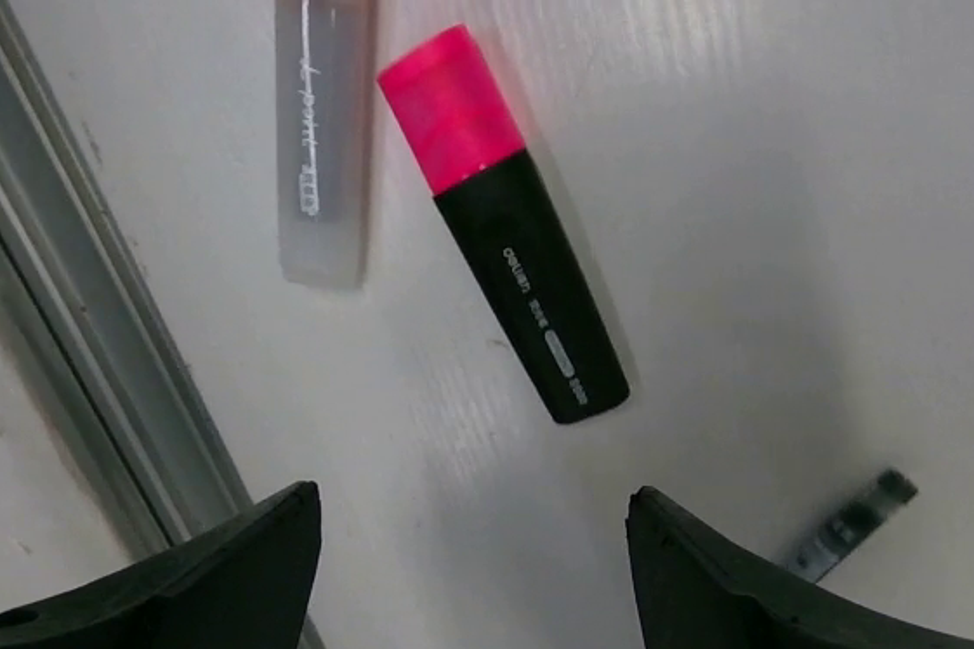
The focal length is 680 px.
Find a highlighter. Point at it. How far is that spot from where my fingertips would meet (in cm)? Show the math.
Where the fingertips would meet: at (471, 499), depth ≈ 14.9 cm
Highlighter: at (441, 91), depth ≈ 16.2 cm
Forward = object depth − fingertip depth = 16.2 − 14.9 = 1.3 cm
Right of the fingertips ≈ -0.8 cm
Down from the fingertips ≈ -9.6 cm
Total distance = √(forward² + right² + down²) = √(1.3² + (-0.8)² + (-9.6)²) = 9.7 cm
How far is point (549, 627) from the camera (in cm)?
23.9
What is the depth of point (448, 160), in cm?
16.8
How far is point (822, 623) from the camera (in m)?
0.07
